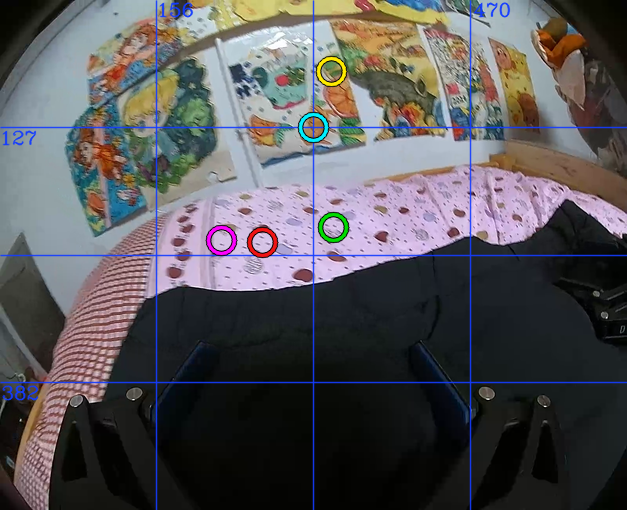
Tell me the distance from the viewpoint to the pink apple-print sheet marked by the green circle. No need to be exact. From the viewpoint of this photo, the pink apple-print sheet marked by the green circle is 29 cm away.
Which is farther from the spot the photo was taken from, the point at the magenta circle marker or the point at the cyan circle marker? Depth comparison of the point at the magenta circle marker and the point at the cyan circle marker: the farther is the point at the cyan circle marker.
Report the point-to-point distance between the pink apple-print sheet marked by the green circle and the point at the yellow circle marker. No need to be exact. Between the pink apple-print sheet marked by the green circle and the point at the yellow circle marker, the distance is 42 cm.
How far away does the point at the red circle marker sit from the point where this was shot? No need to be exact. Along the camera's viewing axis, the point at the red circle marker is 27 cm out.
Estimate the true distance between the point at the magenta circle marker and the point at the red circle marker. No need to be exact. The real-world distance between the point at the magenta circle marker and the point at the red circle marker is approximately 5 cm.
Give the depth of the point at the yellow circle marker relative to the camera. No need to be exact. The range from the camera to the point at the yellow circle marker is 41 cm.
